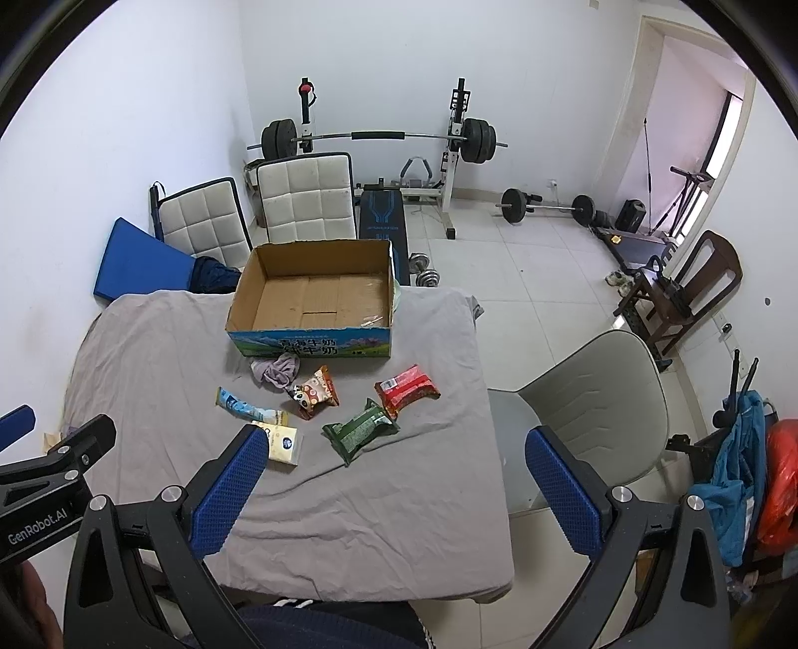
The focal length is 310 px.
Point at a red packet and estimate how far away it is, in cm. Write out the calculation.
Position in the image: (407, 387)
Endpoints: (382, 403), (430, 378)
Size in pixels = √((430 - 382)² + (403 - 378)²) = 54 px
Real size ≈ 10.4 cm
Depth = focal length · real size / size in pixels = 310 · 10.4 / 54 = 59.7 cm
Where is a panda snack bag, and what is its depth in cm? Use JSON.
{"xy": [313, 391], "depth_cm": 55.2}
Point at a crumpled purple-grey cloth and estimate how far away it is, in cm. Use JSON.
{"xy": [276, 369], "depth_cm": 57.1}
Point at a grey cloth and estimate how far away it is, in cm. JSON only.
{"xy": [165, 349], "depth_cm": 59.7}
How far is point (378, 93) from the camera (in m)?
1.56
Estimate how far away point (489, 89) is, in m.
1.54
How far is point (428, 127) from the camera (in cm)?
179.4
